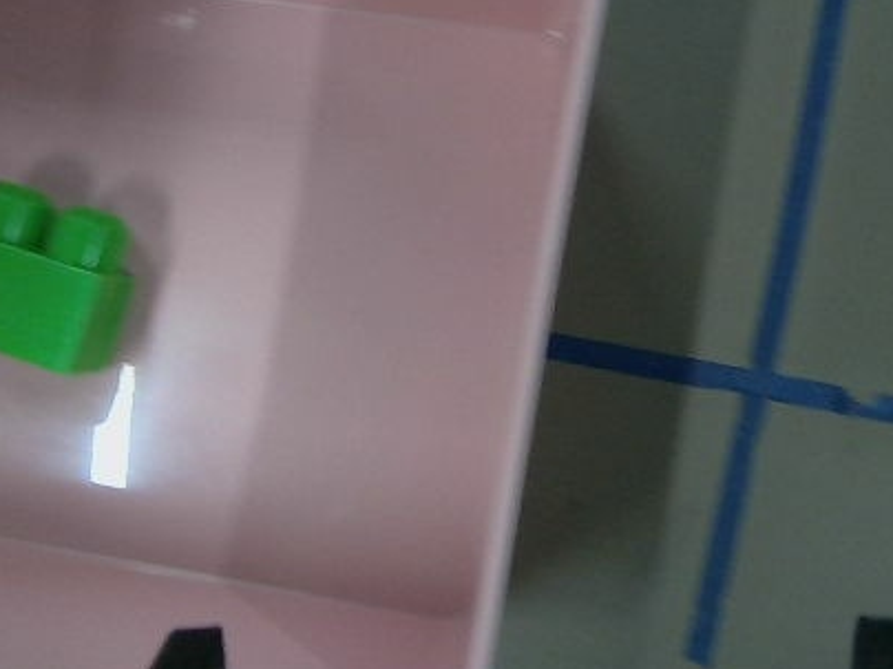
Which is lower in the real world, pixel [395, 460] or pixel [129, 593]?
pixel [395, 460]
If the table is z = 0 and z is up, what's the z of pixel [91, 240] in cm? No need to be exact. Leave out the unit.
3
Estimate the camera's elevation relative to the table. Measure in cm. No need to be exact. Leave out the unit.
38
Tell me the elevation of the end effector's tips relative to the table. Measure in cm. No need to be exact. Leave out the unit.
22
